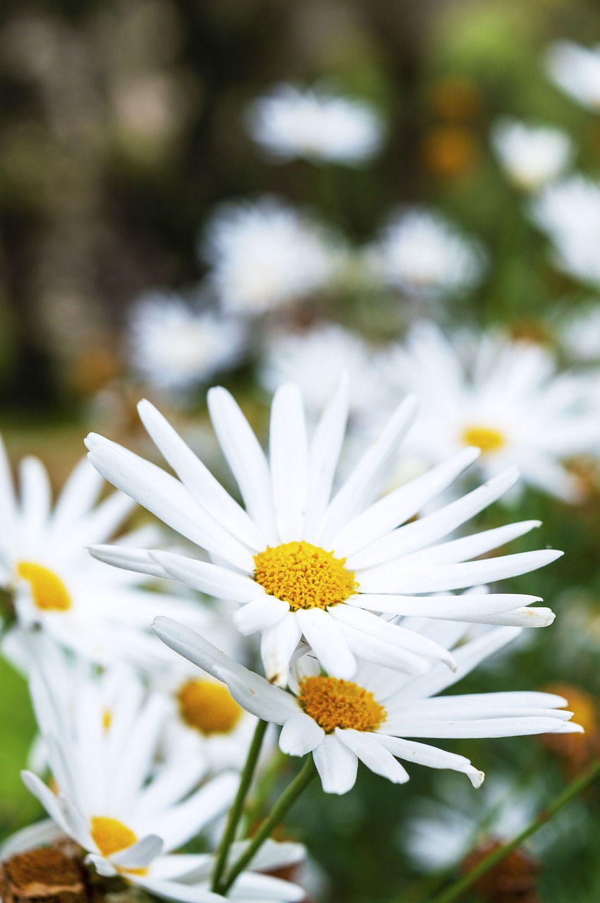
How far back from the lens is the surface at (431, 541)? (in inches) approximately 7.8 inches
Estimate, in the real 3D scene, the distance from the slender white petal near (335, 765) to the green stem near (239, 803). (in inches) approximately 0.7 inches
How far away does the slender white petal near (335, 765) sit from the point where this was shot? (in inches) approximately 7.0 inches
